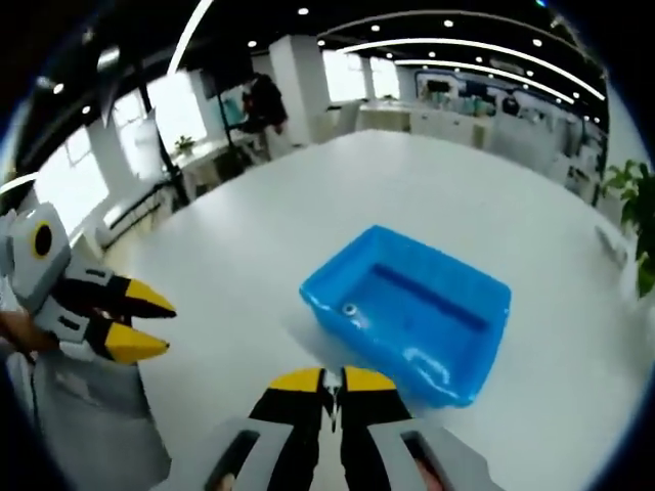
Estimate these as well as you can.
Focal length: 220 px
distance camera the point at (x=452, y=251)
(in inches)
The camera is 10.7 in from the point at (x=452, y=251).

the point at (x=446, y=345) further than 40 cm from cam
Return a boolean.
false

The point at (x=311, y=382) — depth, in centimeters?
8.3 cm or so.

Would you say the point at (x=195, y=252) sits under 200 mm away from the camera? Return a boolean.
false

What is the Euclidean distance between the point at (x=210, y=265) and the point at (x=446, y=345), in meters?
It's about 0.352 m.

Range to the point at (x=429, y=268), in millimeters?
The depth is 214 mm.

